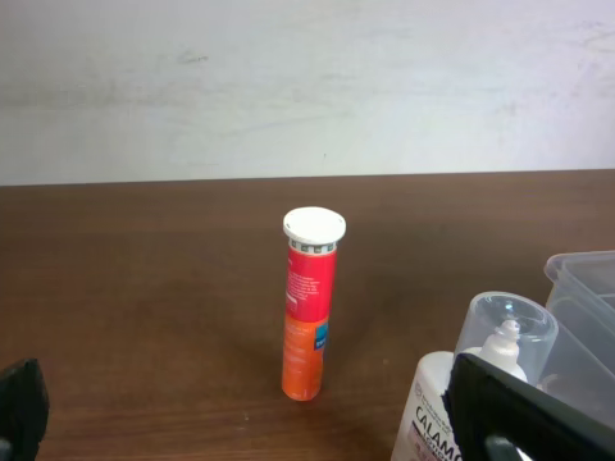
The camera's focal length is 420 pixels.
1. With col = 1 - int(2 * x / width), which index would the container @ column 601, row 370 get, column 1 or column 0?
Column 0
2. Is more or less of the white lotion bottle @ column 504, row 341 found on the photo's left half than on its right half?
Less
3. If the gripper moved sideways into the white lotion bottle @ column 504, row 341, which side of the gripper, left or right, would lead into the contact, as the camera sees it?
Right
